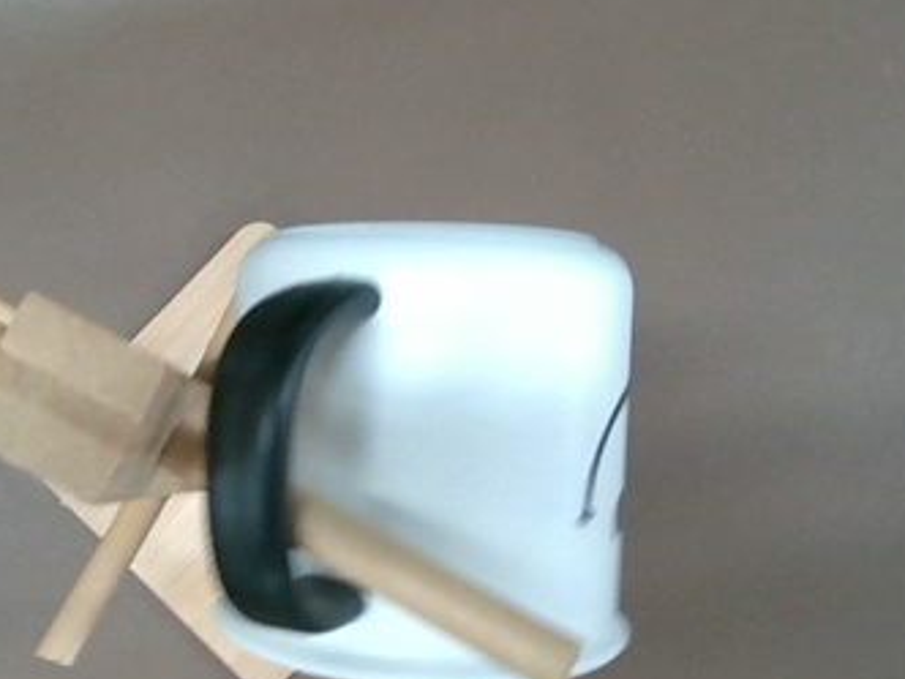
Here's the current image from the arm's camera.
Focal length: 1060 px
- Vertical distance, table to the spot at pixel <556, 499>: 29 centimeters
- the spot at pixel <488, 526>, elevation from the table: 29 centimeters
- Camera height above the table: 50 centimeters
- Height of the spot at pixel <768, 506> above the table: 0 centimeters
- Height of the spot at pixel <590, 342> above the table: 29 centimeters
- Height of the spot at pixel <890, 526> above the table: 0 centimeters
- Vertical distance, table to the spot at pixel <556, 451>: 29 centimeters
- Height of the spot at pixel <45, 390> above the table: 34 centimeters
